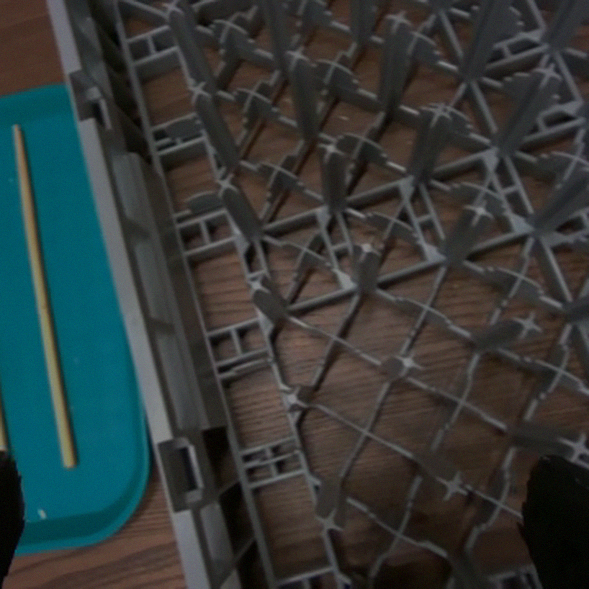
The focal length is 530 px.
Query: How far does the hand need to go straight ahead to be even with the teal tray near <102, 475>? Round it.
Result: The teal tray near <102, 475> is 18 centimetres ahead.
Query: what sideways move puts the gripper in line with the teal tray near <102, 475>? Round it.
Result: Best guess: 11 centimetres to the left.
